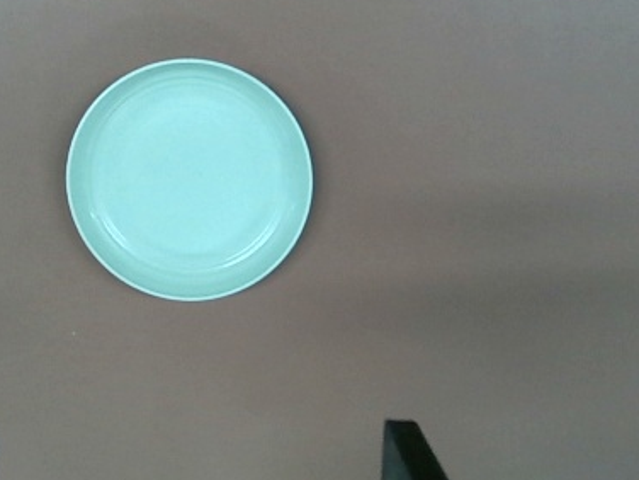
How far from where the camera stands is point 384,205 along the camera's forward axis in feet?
1.880

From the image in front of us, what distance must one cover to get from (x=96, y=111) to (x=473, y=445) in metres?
0.457

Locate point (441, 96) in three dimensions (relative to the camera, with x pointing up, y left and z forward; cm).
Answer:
(11.9, -9.9, 55.2)

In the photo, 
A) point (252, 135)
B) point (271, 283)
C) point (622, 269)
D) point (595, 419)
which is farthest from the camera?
point (595, 419)

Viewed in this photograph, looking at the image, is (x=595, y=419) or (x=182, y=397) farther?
(x=595, y=419)

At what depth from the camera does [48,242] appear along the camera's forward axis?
1.790 feet

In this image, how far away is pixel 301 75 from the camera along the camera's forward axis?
1.748 ft

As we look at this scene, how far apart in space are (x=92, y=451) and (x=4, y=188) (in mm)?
260

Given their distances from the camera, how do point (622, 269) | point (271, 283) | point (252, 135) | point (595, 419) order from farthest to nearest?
point (595, 419) → point (622, 269) → point (271, 283) → point (252, 135)

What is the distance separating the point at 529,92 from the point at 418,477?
0.490 meters

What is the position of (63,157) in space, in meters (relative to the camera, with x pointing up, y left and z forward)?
(0.069, 0.214, 0.527)

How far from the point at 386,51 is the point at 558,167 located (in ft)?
0.587

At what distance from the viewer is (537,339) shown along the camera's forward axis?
0.626 m

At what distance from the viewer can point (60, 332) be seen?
0.570m

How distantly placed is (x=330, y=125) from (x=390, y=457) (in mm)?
422

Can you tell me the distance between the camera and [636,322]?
2.078ft

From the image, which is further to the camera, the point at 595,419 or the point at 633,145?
the point at 595,419

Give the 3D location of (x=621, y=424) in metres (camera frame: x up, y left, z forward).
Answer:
(-0.171, -0.278, 0.662)

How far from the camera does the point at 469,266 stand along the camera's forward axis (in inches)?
23.56

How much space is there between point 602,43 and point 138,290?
44.0 centimetres

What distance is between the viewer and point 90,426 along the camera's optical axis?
0.599 meters

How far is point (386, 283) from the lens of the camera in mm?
593

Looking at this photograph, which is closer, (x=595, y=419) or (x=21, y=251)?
(x=21, y=251)
